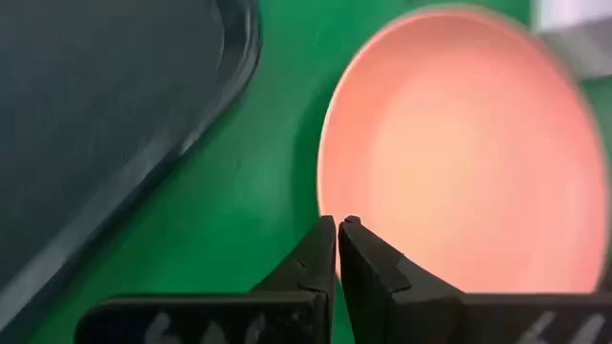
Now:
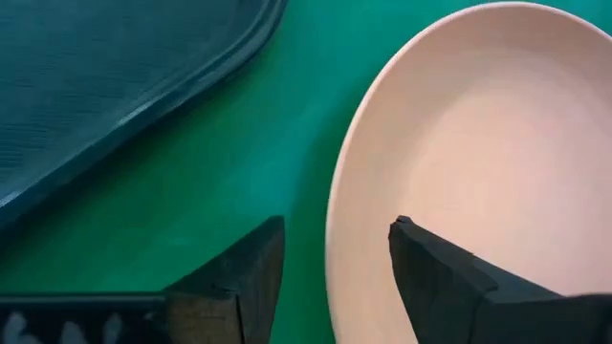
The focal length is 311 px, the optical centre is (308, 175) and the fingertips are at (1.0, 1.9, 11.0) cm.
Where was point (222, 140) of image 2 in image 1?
[227, 153]
